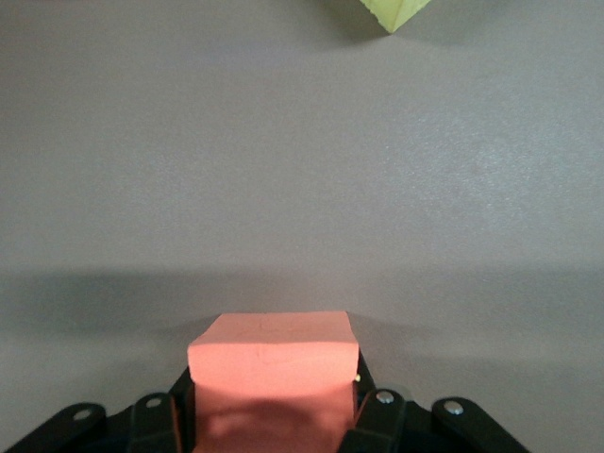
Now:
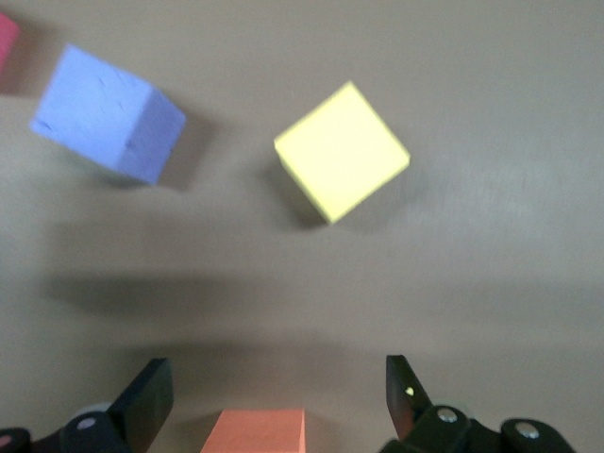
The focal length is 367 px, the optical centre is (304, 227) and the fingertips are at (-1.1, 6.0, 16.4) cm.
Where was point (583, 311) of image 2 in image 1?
out of view
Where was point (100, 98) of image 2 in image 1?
out of view
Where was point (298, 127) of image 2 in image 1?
out of view
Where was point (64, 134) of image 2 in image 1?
out of view
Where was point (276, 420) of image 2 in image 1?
[306, 319]
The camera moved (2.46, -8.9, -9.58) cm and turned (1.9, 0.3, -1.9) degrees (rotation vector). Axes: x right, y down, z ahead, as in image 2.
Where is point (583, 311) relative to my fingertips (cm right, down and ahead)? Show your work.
In image 1: out of view, so can't triangulate
Depth by eye ≈ 27.0 cm
Right of the camera ≈ 20.9 cm
Down from the camera ≈ 6.3 cm
Offset = (right, down, depth) − fingertips = (20.9, 6.3, 27.0) − (-1.1, 6.0, 16.4) = (22.0, 0.3, 10.6) cm
Is that point where the fingertips would close? no
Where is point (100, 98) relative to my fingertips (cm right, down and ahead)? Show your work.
In image 1: out of view, so can't triangulate
Depth by eye ≈ 22.5 cm
Right of the camera ≈ -12.7 cm
Down from the camera ≈ -8.0 cm
Offset = (right, down, depth) − fingertips = (-12.7, -8.0, 22.5) − (-1.1, 6.0, 16.4) = (-11.6, -14.0, 6.1) cm
Is that point where the fingertips would close? no
